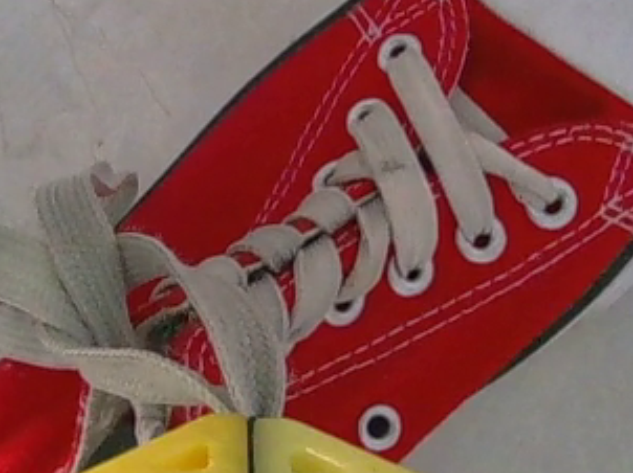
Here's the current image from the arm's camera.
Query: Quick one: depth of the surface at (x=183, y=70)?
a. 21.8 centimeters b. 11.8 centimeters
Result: a.
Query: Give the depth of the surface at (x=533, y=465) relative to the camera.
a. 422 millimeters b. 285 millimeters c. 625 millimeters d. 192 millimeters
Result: d.
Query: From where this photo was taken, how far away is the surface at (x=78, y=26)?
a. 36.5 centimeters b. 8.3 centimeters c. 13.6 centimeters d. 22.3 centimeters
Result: d.
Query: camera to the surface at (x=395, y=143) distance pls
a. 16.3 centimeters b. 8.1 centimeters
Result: a.
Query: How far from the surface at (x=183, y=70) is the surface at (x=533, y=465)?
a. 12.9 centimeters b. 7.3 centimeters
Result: a.
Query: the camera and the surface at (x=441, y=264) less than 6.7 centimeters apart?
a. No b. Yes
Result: a.
